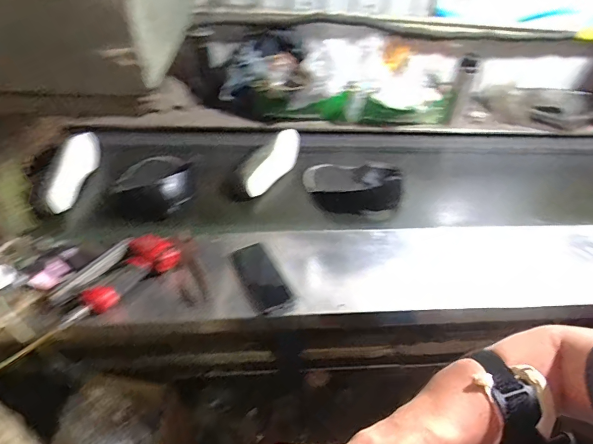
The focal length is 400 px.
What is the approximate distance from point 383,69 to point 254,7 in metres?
0.428

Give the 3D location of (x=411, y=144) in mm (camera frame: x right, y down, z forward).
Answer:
(375, -251, 1271)

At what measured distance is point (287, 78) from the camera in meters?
1.230

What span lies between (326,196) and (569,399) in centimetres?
80.6

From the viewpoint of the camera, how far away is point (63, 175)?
106.8cm

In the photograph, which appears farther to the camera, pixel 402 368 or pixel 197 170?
pixel 402 368

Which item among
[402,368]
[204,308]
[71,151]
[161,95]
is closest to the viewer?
[204,308]

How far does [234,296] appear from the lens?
81.6 centimetres

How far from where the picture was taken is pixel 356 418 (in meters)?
1.551

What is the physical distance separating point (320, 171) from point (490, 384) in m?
0.853

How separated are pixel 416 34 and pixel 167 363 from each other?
131.5 cm

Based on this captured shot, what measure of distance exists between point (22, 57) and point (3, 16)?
0.059 meters

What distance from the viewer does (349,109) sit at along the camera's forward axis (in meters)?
1.243

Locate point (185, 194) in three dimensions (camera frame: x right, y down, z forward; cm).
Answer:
(-27.6, -6.9, 103.2)

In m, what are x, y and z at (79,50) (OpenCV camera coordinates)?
(-0.336, -0.267, 0.651)

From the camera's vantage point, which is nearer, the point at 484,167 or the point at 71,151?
the point at 71,151

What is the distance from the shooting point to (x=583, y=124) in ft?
4.002

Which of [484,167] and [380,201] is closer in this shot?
[380,201]

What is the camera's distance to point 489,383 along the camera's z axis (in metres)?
0.351

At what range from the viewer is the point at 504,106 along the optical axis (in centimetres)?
125.8

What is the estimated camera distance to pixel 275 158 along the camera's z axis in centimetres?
112.6

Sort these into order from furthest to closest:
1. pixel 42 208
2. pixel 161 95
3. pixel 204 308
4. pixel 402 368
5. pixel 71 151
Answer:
pixel 402 368, pixel 161 95, pixel 71 151, pixel 42 208, pixel 204 308

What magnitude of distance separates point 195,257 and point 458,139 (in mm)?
918
